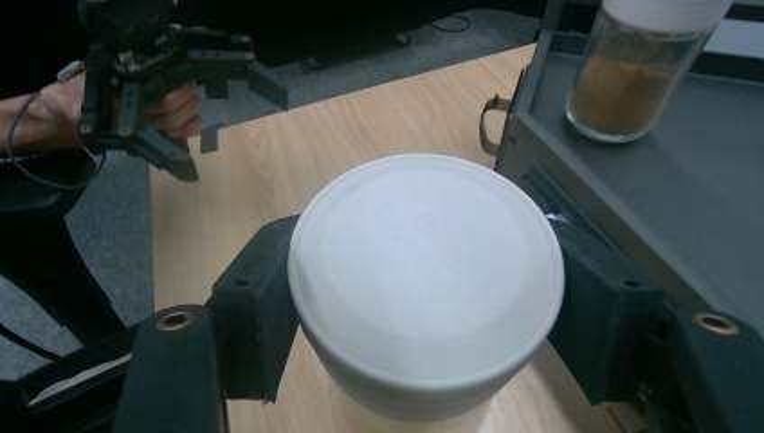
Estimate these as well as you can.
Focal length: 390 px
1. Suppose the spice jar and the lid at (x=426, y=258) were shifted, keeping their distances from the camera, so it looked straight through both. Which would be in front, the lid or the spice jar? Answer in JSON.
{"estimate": "the lid"}
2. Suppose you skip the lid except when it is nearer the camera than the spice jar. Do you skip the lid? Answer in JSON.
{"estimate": "no"}
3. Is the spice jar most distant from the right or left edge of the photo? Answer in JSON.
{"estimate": "left"}
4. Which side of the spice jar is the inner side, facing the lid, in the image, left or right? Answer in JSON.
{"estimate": "left"}
